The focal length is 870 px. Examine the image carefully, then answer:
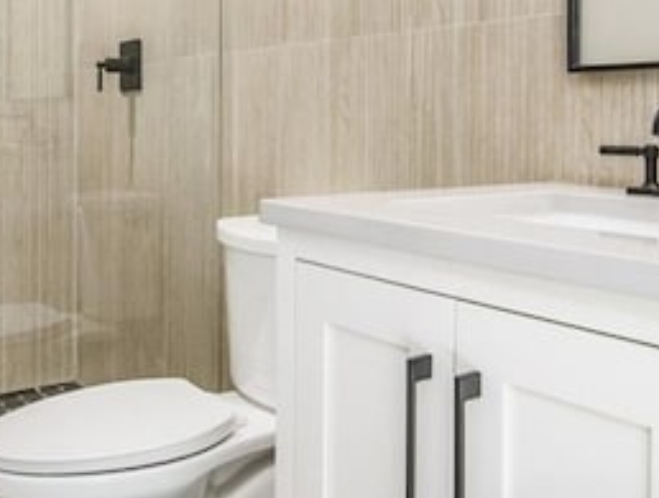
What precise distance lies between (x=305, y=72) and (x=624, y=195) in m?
0.93

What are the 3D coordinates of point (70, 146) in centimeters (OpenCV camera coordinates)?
(-88, -35, 287)

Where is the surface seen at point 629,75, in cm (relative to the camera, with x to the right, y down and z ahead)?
(46, -27, 135)

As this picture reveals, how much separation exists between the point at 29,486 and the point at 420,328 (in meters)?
0.86

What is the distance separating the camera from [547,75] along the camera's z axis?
4.78 feet

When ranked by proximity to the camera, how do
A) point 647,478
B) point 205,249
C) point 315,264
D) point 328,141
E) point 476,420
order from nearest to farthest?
point 647,478 → point 476,420 → point 315,264 → point 328,141 → point 205,249

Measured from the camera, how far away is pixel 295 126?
81.0 inches

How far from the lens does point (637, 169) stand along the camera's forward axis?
1.36 m

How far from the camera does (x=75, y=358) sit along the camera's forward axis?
2990 mm

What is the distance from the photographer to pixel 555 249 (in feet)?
2.74

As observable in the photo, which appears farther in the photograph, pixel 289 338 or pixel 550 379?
pixel 289 338

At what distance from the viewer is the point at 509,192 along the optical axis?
4.35 feet

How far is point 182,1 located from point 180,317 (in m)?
0.91

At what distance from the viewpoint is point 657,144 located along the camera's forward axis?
1.33m

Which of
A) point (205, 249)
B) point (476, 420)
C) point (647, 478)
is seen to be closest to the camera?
point (647, 478)

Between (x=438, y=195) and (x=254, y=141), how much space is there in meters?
1.01

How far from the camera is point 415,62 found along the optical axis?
1.70 m

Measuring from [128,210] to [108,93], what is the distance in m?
0.39

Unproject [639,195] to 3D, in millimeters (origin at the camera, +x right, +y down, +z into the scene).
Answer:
(434, -81, 1265)

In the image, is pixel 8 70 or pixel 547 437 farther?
pixel 8 70

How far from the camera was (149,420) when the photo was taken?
1.68 metres

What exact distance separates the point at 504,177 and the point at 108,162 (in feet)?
5.27

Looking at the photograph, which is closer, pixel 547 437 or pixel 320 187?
pixel 547 437
